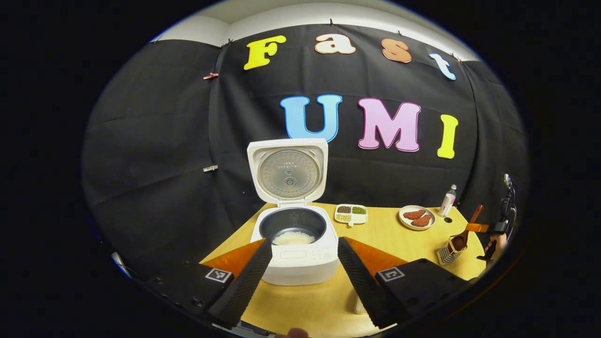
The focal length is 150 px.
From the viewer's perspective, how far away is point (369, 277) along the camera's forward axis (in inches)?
2.56

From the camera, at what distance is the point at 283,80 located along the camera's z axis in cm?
68.7

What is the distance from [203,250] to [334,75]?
4.949 ft

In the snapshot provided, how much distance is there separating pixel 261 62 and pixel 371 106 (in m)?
0.708

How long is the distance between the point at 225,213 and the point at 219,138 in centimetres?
61.3

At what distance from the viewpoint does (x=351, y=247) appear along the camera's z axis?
0.373 feet

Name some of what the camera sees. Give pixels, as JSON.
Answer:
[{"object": "chopstick holder", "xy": [444, 253]}, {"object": "rice cooker", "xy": [297, 243]}]

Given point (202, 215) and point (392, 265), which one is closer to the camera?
point (392, 265)

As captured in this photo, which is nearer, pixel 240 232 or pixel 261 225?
pixel 261 225

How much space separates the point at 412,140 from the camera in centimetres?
59.9

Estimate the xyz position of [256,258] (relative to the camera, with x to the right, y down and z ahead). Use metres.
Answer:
(-0.036, 0.079, 0.099)

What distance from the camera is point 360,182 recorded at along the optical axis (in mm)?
762

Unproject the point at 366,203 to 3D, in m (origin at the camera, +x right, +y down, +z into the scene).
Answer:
(0.377, 0.206, 0.787)

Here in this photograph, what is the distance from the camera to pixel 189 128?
0.690 meters

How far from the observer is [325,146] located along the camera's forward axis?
415 millimetres

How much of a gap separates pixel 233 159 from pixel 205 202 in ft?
1.258

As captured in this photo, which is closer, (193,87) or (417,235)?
(417,235)

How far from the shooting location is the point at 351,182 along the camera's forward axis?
0.776 m
